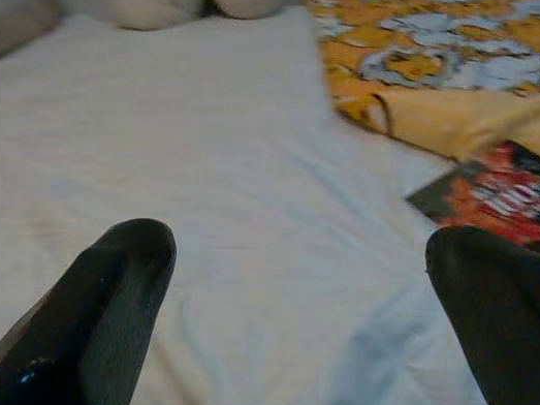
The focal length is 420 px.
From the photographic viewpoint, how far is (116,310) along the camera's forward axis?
0.069 metres

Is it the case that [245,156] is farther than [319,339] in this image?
Yes

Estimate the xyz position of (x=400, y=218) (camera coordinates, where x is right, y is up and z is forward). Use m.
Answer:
(0.129, -0.016, 0.415)

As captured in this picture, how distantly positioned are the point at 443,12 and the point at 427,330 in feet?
2.873

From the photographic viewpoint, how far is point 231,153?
21.64 inches

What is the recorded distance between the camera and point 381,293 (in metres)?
0.346

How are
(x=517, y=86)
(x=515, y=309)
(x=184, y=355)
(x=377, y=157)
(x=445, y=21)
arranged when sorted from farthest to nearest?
1. (x=445, y=21)
2. (x=517, y=86)
3. (x=377, y=157)
4. (x=184, y=355)
5. (x=515, y=309)

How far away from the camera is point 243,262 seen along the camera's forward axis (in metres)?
0.387

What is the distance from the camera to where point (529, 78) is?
25.16 inches

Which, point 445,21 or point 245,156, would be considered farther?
point 445,21

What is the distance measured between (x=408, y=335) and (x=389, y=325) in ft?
0.049

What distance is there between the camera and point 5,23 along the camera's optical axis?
1014mm

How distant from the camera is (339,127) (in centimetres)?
58.0

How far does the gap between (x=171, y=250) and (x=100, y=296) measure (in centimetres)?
3.4

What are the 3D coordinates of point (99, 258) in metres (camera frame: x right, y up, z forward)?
(-0.031, -0.010, 0.076)

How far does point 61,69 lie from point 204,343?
794mm

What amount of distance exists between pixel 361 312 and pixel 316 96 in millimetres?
424

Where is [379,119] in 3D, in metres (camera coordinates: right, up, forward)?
(0.141, 0.107, 0.541)

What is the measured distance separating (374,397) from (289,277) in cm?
11.6

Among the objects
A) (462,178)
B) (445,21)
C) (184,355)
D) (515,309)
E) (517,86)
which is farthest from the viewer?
(445,21)

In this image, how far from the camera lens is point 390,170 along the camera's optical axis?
483mm

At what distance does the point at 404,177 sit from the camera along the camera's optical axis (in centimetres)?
46.9

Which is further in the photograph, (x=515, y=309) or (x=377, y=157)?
(x=377, y=157)
